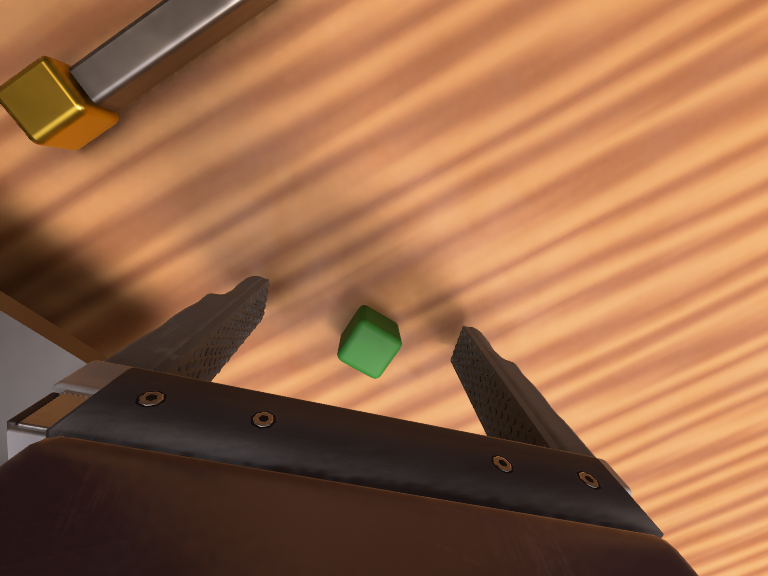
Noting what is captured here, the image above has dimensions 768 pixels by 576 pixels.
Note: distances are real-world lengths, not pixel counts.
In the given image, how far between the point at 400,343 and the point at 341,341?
0.112ft

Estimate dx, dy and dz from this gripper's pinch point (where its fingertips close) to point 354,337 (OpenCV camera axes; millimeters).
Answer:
(-5, 7, -14)

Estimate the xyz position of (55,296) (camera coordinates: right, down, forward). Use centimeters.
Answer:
(-19.0, 0.5, 18.7)

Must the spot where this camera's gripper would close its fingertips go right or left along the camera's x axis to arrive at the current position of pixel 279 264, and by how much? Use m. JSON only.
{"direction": "left", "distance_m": 0.050}

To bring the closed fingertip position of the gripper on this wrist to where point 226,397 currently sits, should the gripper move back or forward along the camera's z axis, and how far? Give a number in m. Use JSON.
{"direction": "back", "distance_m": 0.119}

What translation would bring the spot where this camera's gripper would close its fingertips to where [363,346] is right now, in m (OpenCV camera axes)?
(0.000, 0.012, -0.012)

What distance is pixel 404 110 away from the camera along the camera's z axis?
16.9 centimetres

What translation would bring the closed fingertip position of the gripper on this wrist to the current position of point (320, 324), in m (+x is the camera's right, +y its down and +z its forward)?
(-0.028, 0.003, 0.015)

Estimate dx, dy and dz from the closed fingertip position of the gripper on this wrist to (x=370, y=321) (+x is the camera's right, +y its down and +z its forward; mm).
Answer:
(4, -2, -12)

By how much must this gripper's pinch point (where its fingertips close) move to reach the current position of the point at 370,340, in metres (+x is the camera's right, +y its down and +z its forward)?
(0.004, 0.008, -0.013)

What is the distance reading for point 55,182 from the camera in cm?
17.0

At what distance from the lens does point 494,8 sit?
15.8cm

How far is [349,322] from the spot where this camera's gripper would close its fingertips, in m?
0.014

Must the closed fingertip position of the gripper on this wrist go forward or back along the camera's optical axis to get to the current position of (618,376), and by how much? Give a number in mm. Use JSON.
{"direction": "forward", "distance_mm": 35}

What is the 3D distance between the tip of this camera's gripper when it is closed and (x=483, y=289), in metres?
0.075

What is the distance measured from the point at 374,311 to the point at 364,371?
0.035 m

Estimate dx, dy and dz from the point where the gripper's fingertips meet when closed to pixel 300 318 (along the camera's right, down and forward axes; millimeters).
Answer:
(-40, -1, 13)

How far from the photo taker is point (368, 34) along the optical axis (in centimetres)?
15.9

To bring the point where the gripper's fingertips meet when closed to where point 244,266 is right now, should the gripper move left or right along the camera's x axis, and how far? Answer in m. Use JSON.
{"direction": "left", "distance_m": 0.070}

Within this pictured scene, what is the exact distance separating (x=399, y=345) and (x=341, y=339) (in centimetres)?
3.5
